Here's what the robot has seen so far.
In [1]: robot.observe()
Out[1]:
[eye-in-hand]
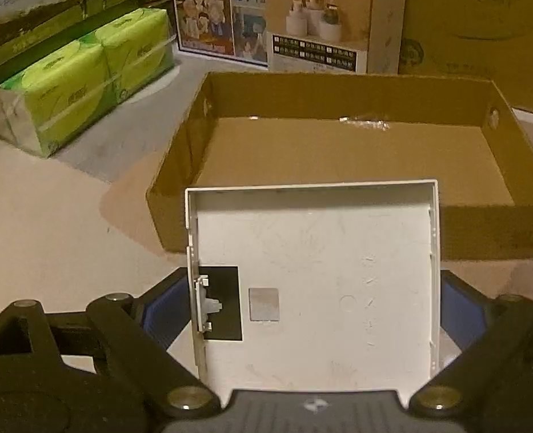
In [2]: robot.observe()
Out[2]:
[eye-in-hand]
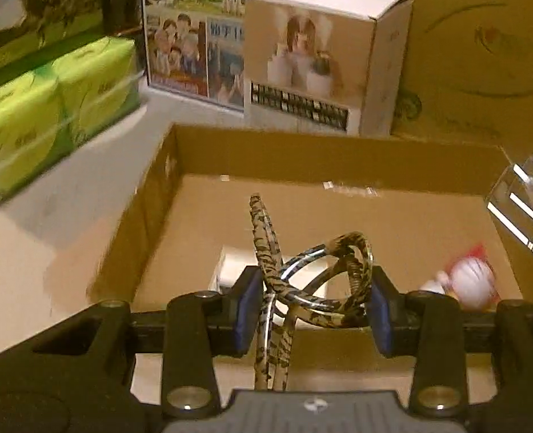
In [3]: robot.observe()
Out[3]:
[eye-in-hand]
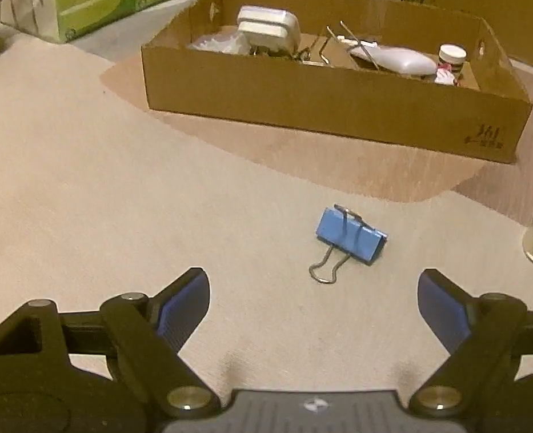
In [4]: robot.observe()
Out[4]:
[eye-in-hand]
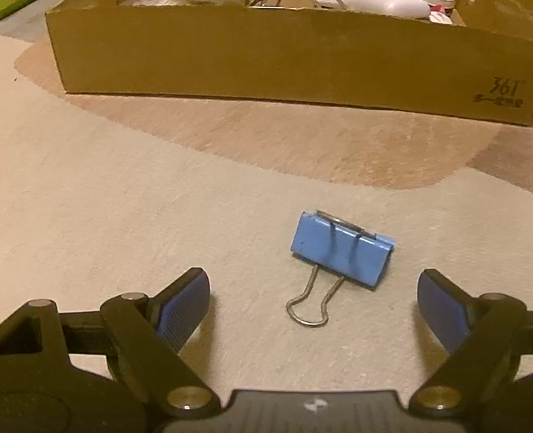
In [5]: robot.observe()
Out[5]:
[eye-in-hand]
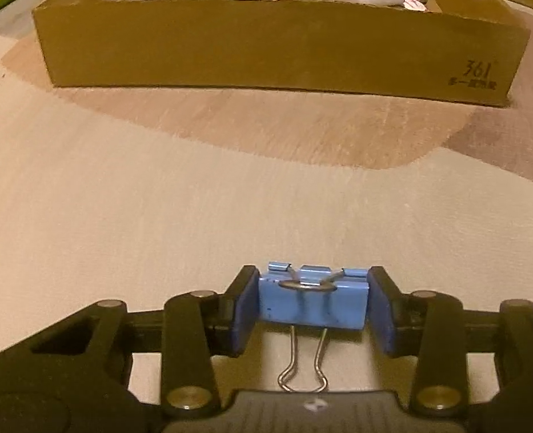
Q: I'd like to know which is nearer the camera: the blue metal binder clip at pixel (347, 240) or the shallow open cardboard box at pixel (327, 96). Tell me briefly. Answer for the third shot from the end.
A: It looks like the blue metal binder clip is nearer.
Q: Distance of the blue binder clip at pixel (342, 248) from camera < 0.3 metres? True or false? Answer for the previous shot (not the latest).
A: True.
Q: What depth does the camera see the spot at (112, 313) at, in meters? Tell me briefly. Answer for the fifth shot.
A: 0.094 metres or so.
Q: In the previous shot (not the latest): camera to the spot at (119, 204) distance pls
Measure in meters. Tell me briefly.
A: Approximately 0.212 metres.
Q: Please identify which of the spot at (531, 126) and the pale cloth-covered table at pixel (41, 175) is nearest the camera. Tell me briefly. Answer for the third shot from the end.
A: The pale cloth-covered table at pixel (41, 175) is nearer.
